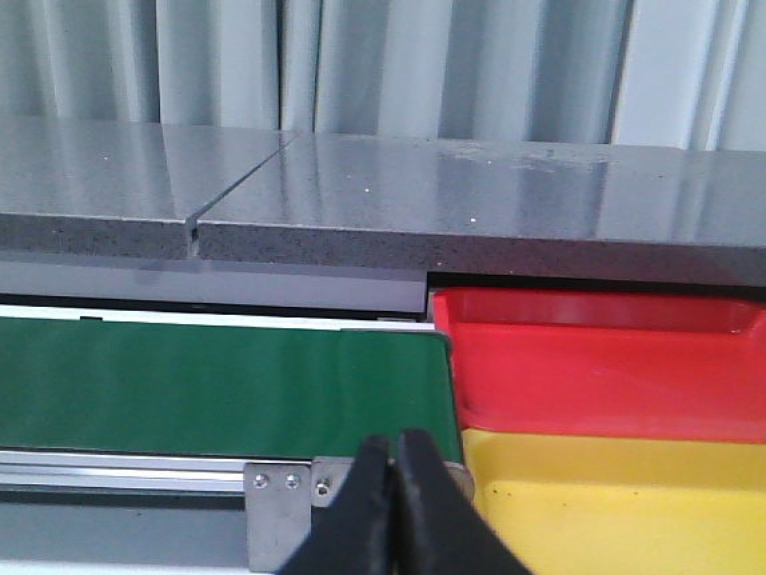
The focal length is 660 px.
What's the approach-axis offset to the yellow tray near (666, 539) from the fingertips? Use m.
That'd be 0.211 m.
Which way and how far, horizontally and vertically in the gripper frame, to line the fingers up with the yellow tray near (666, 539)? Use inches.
It's 6.0 in to the right and 7.4 in down in the gripper's frame.
